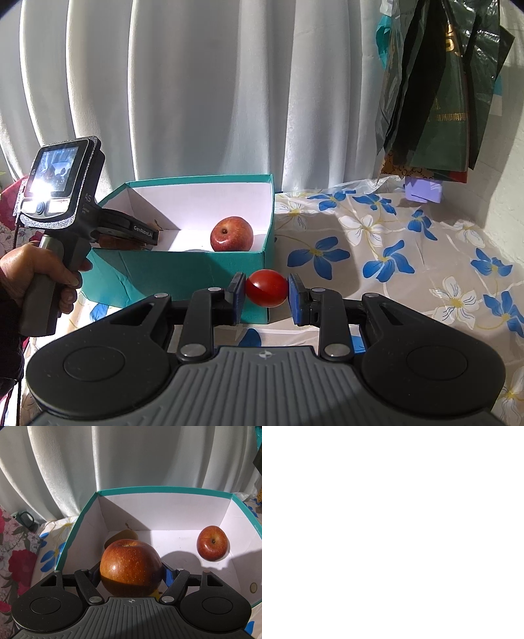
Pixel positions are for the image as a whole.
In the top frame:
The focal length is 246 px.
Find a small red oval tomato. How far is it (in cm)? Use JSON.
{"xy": [267, 287], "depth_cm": 12.9}
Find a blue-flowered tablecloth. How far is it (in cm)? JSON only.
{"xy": [393, 262], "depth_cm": 33.5}
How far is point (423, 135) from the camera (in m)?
0.31
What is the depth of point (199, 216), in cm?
43.9
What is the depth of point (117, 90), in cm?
39.1
